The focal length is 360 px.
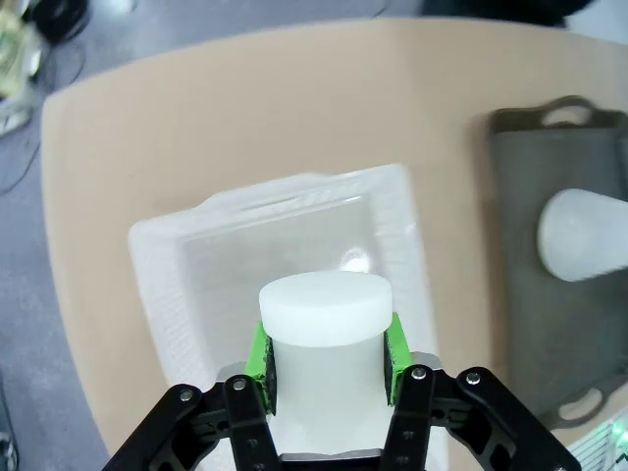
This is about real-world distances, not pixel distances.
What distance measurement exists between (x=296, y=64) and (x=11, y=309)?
152.3cm

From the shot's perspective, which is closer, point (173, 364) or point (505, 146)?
point (173, 364)

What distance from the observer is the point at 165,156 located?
319 mm

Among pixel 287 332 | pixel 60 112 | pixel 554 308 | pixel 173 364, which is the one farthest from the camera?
pixel 554 308

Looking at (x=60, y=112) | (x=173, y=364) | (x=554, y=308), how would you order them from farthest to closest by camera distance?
(x=554, y=308)
(x=60, y=112)
(x=173, y=364)

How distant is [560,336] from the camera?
34.8 centimetres

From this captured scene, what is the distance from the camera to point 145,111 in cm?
31.7

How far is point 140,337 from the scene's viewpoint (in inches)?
12.51

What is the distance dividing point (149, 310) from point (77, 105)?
0.820 ft

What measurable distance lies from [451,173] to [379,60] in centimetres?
13.8

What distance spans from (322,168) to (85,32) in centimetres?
149.7

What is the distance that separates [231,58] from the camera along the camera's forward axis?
0.322 meters

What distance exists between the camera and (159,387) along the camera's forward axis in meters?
0.319

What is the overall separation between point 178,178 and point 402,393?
0.291 metres

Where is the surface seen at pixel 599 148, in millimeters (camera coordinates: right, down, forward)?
(372, -120, 348)

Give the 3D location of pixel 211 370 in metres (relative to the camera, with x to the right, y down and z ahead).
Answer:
(-0.099, 0.126, 0.321)

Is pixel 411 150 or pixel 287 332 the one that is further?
pixel 411 150

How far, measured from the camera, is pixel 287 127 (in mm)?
327

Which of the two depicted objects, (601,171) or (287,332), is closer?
(287,332)

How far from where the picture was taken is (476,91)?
0.339m

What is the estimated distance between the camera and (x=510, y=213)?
1.112 feet

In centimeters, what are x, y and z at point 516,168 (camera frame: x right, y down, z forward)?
(22.0, -7.8, 33.9)

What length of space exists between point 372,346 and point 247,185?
0.768 feet
